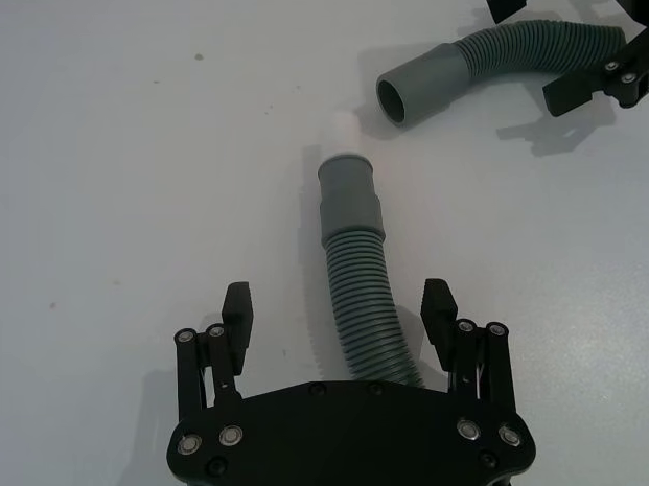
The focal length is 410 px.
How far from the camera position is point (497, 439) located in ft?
0.298

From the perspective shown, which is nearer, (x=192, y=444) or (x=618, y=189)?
(x=192, y=444)

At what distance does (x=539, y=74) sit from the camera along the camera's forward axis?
244mm

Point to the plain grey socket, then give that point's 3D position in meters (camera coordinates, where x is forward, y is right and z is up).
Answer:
[416,86], at (0.199, 0.044, 0.076)

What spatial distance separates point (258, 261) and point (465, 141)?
125mm

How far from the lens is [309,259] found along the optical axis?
17.0cm

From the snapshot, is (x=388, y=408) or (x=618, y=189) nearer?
(x=388, y=408)

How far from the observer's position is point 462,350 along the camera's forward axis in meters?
0.130

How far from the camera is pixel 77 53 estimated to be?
8.38 inches

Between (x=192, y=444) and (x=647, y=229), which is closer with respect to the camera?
(x=192, y=444)

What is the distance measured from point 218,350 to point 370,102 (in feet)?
0.502

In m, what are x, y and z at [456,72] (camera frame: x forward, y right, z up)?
(0.204, 0.065, 0.084)

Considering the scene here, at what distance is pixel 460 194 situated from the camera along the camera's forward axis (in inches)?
7.66

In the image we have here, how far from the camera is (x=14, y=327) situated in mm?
144

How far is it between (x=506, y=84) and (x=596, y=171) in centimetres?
7.0

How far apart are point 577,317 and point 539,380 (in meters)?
0.035

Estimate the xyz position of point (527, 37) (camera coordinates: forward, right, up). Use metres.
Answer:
(0.206, 0.102, 0.104)

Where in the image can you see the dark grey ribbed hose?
(361,297)

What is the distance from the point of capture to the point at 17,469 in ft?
0.406
